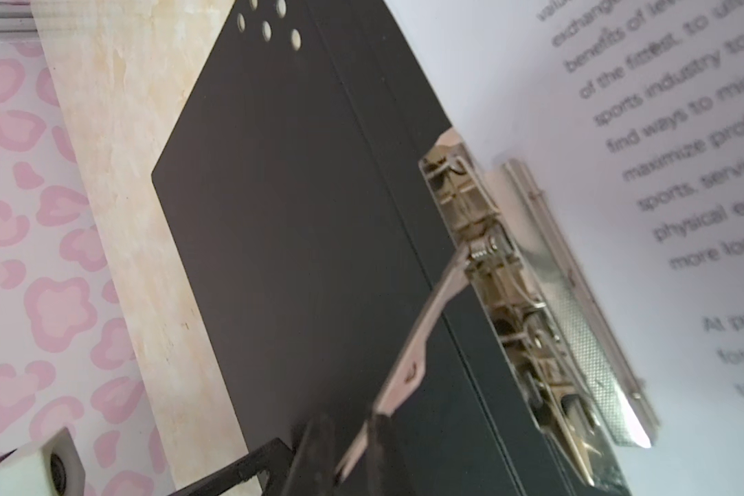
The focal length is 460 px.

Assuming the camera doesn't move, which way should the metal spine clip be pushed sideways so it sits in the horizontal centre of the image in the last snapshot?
Left
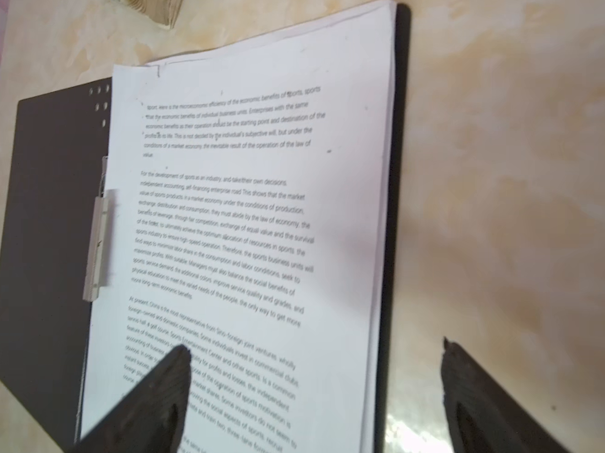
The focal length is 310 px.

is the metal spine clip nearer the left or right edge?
Left
